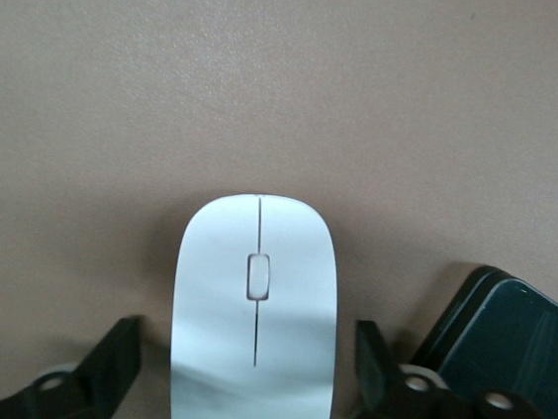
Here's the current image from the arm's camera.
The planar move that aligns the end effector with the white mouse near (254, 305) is 4 mm to the right and 23 mm up.
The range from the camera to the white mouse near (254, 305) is 133 mm.
